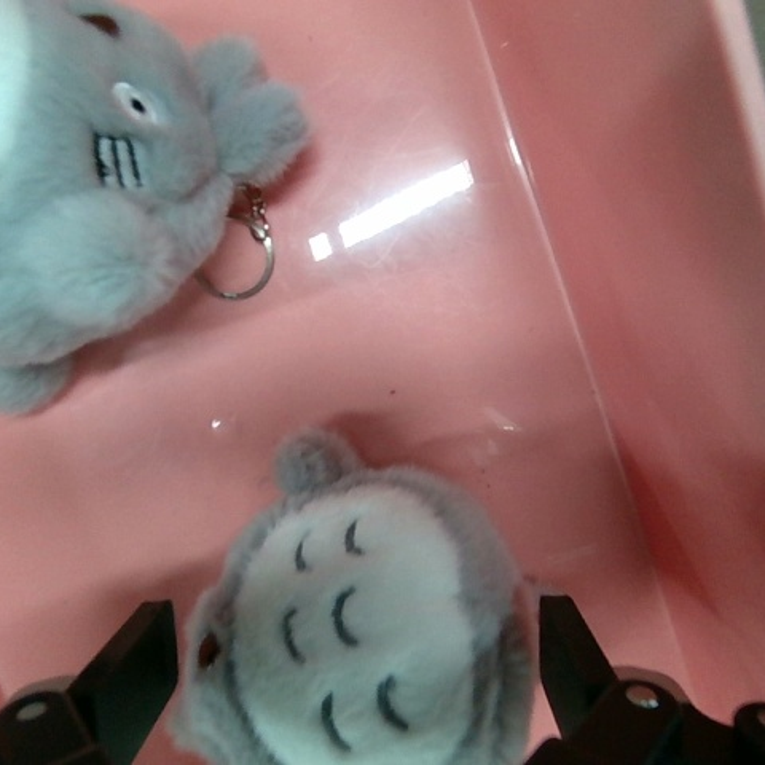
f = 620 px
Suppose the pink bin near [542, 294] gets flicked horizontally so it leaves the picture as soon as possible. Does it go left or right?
right
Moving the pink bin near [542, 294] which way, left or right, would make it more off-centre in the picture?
right
